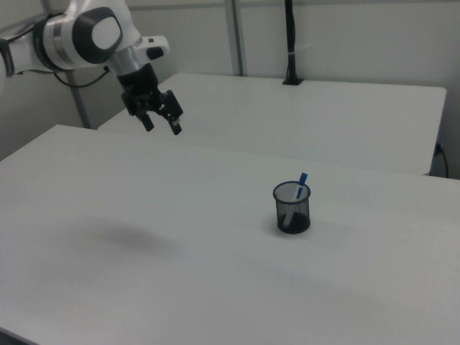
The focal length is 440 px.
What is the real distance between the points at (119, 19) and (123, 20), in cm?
1.0
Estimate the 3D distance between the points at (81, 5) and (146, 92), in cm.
21.0
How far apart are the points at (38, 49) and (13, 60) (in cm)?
5.1
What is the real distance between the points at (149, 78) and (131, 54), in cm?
6.7
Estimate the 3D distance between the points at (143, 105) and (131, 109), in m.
0.052
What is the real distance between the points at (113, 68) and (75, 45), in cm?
13.4
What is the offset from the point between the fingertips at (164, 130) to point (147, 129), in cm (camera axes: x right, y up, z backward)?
-4.1, 0.5, -1.7
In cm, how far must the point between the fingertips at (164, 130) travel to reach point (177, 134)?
5.0
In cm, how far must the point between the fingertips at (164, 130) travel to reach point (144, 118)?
5.4
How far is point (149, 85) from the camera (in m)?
0.902
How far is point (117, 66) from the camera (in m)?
0.860
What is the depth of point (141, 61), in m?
0.864
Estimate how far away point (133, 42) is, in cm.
85.4
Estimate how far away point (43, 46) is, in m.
0.768
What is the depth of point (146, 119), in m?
1.014
